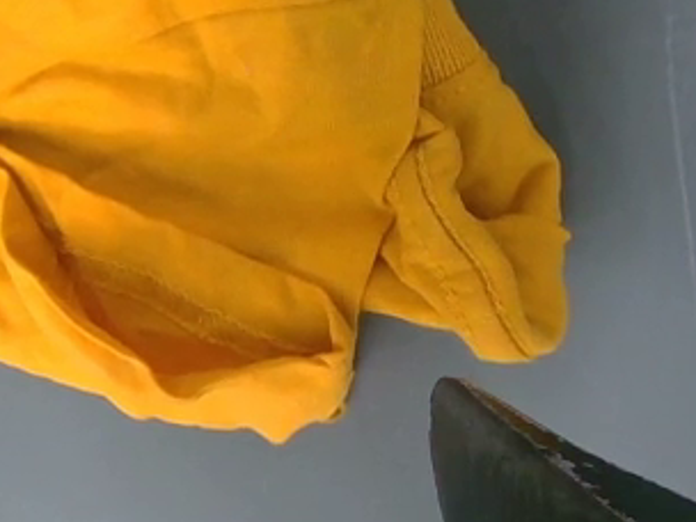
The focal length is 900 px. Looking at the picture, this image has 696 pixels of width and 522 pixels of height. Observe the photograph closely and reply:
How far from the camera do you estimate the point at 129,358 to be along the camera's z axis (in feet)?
0.58

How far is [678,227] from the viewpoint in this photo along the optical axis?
18.5 cm

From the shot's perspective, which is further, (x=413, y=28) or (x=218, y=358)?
(x=218, y=358)

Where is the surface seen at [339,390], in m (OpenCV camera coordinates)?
(-0.002, 0.026, 0.182)

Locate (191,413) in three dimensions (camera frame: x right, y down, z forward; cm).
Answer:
(-3.2, 3.1, 18.1)

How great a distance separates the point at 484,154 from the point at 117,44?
0.237 feet

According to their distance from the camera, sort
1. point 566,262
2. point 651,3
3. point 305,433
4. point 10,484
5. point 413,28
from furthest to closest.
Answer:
point 10,484, point 305,433, point 566,262, point 651,3, point 413,28

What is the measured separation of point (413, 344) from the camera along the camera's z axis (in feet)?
0.68

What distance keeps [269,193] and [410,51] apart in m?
0.04

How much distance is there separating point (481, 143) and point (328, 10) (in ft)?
0.14

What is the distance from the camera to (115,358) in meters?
0.18

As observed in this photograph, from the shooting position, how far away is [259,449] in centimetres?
22.8

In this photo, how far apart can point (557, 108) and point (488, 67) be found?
0.065 feet

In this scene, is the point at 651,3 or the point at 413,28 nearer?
the point at 413,28

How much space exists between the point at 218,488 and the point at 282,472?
2.0 centimetres

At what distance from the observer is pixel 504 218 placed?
176 millimetres

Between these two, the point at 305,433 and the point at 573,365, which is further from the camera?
the point at 305,433

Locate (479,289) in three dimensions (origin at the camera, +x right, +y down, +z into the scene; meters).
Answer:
(0.023, 0.005, 0.165)

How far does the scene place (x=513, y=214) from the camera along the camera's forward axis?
0.585 feet

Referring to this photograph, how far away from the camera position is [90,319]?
0.599 ft

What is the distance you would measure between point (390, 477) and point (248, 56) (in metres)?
0.11

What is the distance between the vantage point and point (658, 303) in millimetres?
192

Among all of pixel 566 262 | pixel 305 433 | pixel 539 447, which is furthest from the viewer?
pixel 305 433
